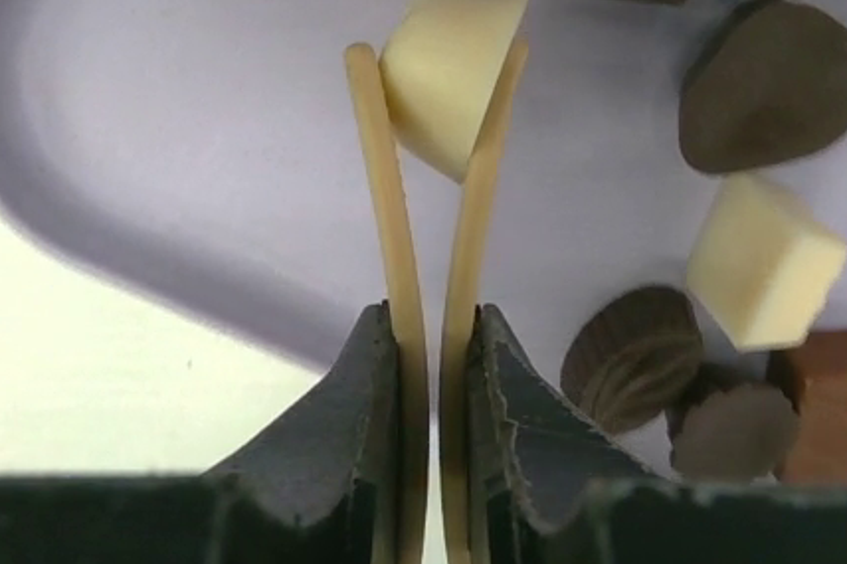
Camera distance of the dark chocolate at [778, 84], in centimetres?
14.9
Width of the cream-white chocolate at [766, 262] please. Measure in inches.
1.1
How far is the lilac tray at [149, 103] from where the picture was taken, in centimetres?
16.2
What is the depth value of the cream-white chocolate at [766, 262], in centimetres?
16.2
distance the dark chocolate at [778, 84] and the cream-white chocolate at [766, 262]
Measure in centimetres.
3.4
